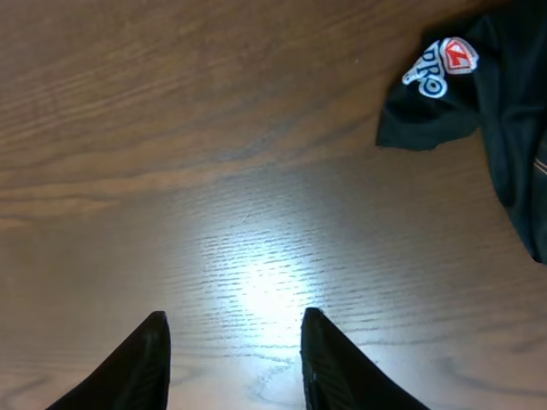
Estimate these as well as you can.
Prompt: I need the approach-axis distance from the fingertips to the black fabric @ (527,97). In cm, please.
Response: About 14.3 cm.

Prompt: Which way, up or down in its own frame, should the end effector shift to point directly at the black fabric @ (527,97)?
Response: Up.

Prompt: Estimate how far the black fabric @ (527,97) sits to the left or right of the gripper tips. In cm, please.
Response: 16.5 cm to the right.

